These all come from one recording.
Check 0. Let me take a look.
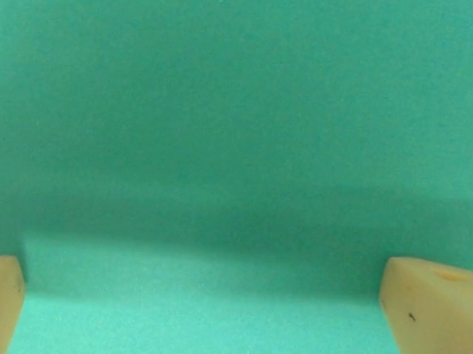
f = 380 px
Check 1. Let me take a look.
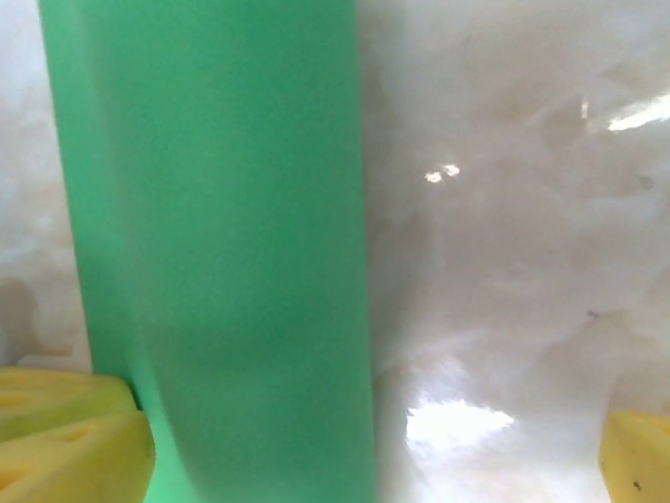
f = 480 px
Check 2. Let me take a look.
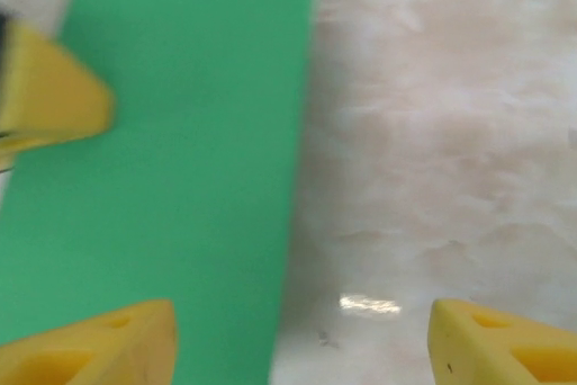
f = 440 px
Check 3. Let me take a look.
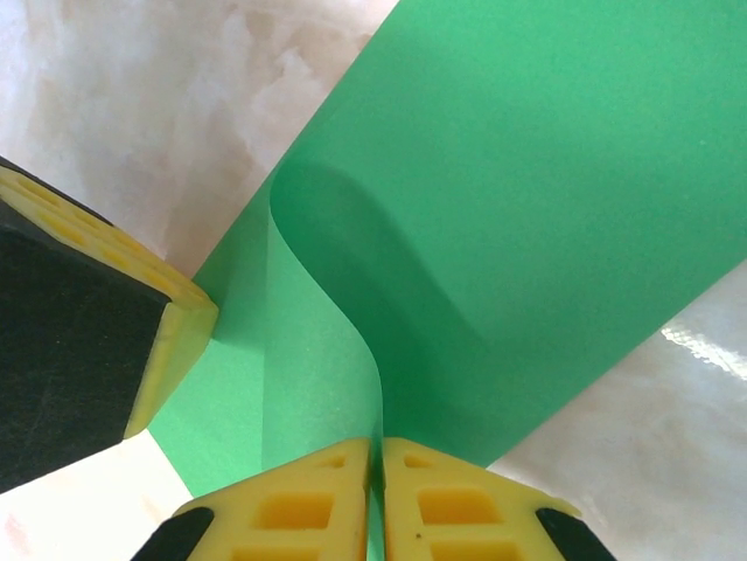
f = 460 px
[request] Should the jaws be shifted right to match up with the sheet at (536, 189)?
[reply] Yep
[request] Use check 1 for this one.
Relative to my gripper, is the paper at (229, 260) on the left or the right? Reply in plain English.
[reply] To reach the paper at (229, 260), the hand has to go left.
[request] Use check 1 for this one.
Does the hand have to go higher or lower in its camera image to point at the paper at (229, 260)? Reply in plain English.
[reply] For the fingers to point right at the paper at (229, 260), the wrist-cam view says move up.
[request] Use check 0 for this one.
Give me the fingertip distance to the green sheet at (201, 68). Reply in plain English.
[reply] Measured from the fingertips, the green sheet at (201, 68) is 5.0 cm away.
